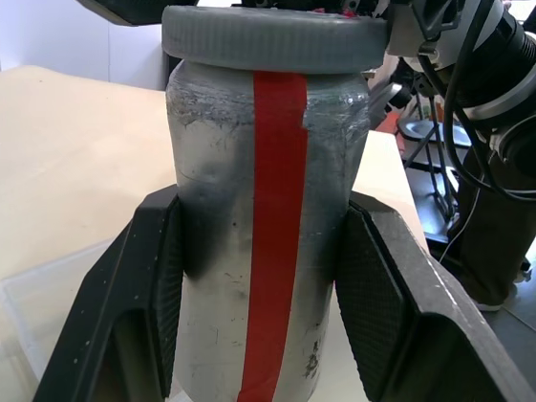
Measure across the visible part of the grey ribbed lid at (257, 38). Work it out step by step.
Real span ≈ 4.3 cm
Endpoints: (162, 33), (385, 47)
Span in pixels = √((385 - 162)² + (47 - 33)²) = 223 px
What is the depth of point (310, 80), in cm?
6.8
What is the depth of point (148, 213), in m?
0.08
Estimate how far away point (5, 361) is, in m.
0.20
